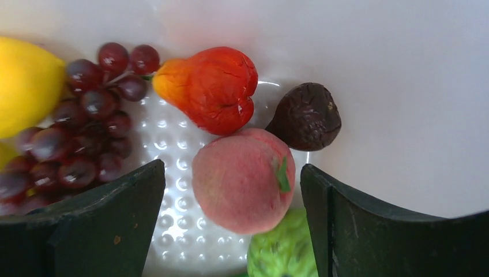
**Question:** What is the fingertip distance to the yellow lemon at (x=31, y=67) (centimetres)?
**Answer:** 14.1

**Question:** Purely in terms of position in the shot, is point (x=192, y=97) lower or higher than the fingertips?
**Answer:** higher

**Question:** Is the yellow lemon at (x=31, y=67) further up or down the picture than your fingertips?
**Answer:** up

